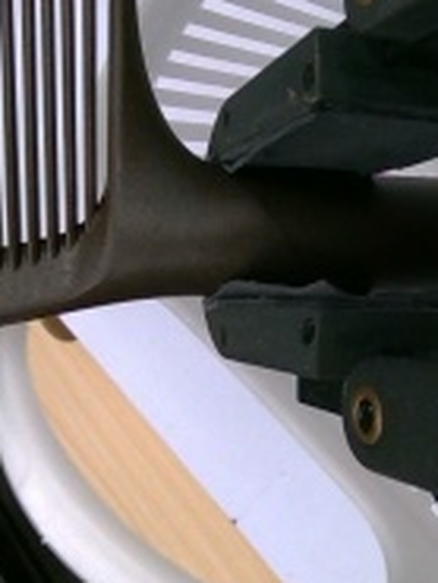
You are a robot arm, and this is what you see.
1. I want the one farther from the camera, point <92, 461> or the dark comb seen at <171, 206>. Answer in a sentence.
Comparing point <92, 461> with the dark comb seen at <171, 206>, the object at greater depth is point <92, 461>.
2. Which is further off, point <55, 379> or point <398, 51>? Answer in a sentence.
Between point <55, 379> and point <398, 51>, the greater distance from the camera belongs to point <55, 379>.
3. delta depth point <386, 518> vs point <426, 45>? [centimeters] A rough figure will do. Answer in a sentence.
Depth-wise, point <386, 518> exceeds point <426, 45> by 4 centimetres.
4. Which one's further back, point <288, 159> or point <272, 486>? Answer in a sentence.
Given point <288, 159> and point <272, 486>, the farther one from the lens is point <272, 486>.
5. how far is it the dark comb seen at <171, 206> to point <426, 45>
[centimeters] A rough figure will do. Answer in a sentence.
Going straight from the dark comb seen at <171, 206> to point <426, 45> covers 4 centimetres.
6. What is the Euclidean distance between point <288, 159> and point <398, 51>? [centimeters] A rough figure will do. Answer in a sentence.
The actual distance between point <288, 159> and point <398, 51> is close to 2 centimetres.
